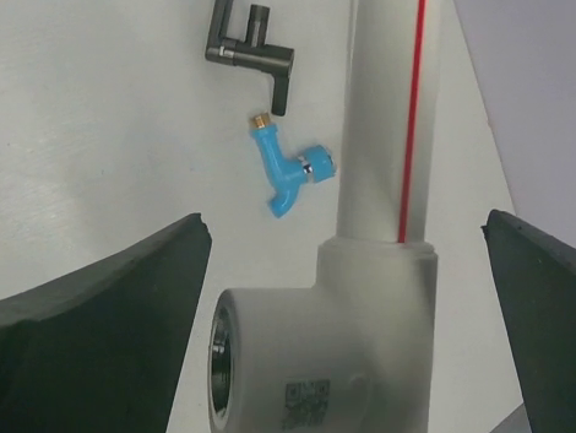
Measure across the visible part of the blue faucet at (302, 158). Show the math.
True size ≈ 7.0 cm
Endpoints: (264, 167), (328, 152)
Size in the image = √((328 − 264)² + (167 − 152)²) = 66 px
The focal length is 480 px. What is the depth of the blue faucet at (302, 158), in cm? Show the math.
Depth = focal length × true size ÷ size in the image = 480 × 7.0 ÷ 66 = 50.9 cm
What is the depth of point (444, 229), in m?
0.65
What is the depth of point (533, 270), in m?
0.11
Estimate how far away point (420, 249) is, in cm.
12.7
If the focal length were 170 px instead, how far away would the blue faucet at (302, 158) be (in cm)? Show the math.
Depth = focal length × true size ÷ size in the image = 170 × 7.0 ÷ 66 = 18.0 cm
